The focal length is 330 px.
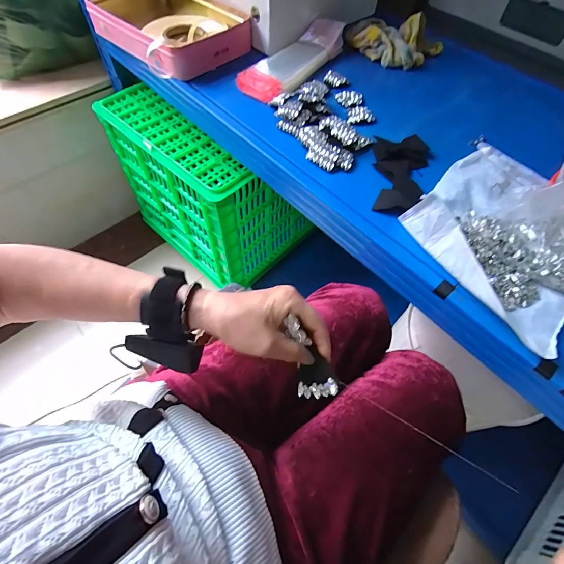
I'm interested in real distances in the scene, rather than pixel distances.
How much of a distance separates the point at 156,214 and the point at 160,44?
0.498 metres

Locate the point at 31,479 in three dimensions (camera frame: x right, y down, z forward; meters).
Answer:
(-0.131, 0.103, 0.170)

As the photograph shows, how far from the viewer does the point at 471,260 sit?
0.381 meters

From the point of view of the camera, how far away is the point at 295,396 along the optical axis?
0.416 metres

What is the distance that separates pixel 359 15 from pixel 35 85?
2.669ft

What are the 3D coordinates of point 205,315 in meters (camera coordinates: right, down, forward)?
(-0.066, 0.029, 0.281)

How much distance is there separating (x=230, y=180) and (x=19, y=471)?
583mm

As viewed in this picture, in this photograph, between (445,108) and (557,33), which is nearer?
(445,108)

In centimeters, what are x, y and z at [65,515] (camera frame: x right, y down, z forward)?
(-11.0, 11.9, 16.5)

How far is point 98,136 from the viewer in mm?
902

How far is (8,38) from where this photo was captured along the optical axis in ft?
2.401

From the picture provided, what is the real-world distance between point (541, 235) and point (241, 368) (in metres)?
0.412

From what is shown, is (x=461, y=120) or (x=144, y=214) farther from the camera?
(x=144, y=214)

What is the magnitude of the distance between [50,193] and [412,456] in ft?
3.814

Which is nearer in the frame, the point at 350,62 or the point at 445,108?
the point at 445,108

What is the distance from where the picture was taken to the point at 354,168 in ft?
1.685

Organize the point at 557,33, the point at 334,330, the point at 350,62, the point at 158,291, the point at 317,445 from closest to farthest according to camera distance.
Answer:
the point at 158,291 < the point at 317,445 < the point at 334,330 < the point at 350,62 < the point at 557,33

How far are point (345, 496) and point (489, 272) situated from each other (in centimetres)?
31.5

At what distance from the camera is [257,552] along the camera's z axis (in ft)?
0.868

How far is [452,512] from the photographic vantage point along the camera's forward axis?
400 millimetres

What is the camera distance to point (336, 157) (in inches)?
19.92

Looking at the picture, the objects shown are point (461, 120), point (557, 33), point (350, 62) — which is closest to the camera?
point (461, 120)

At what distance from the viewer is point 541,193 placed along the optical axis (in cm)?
38.6
